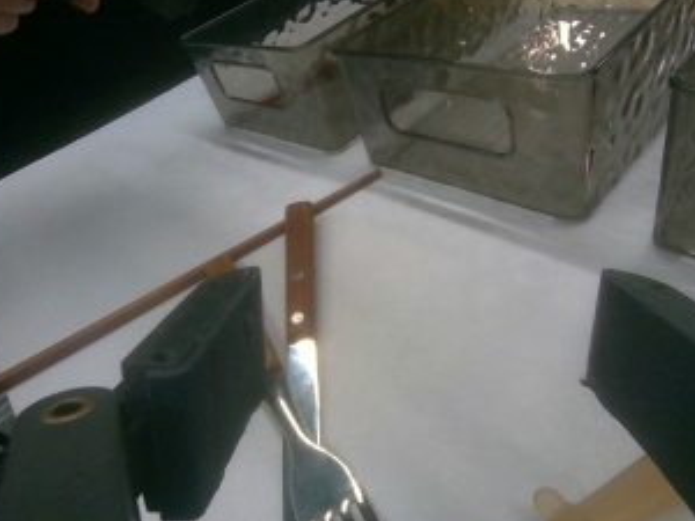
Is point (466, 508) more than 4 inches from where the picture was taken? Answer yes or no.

yes

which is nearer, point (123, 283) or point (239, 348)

point (239, 348)

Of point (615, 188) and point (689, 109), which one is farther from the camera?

point (615, 188)

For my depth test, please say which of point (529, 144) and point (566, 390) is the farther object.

point (529, 144)

